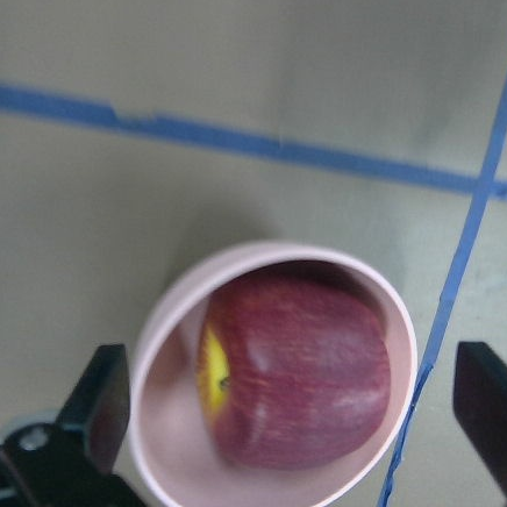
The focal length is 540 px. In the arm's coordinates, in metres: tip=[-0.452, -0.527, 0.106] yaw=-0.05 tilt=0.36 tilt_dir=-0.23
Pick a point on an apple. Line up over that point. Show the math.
Apple: pixel (293, 370)
Where the gripper would land: (225, 281)
Gap right in the image: about 0.015 m
Gap up in the image: about -0.025 m
Image right, in the arm's axes = (cos(yaw), sin(yaw)) = (cos(-0.05), sin(-0.05)) = (0.999, -0.050)
Image up, in the arm's axes = (-sin(yaw), cos(yaw)) = (0.050, 0.999)
Move = gap right * image right + gap up * image up = 0.015 * (0.999, -0.050) + (-0.025) * (0.050, 0.999) = (0.014, -0.026) m
Target = tip + move = (-0.452, -0.527) + (0.014, -0.026) = (-0.438, -0.553) m
Length of the move = sqrt(0.014^2 + (-0.026)^2) = 0.030 m
Lined up to begin with (within 0.02 m)? 0.030 >= 0.02, so no
